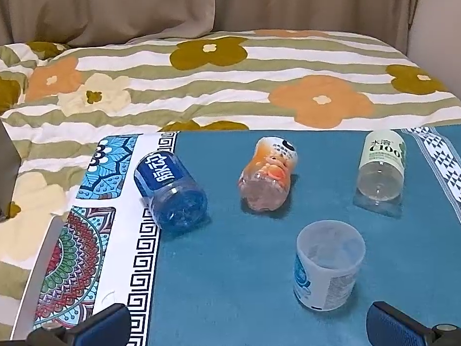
[request] If the camera turned toward the cup and badly overshot, from which edge of the view would the cup leave, left or right?
A. left
B. right
[reply] A.
[request] If every pixel's y were replaced by height minus y, which side would the cup land on, right or left?
A. left
B. right
[reply] B.
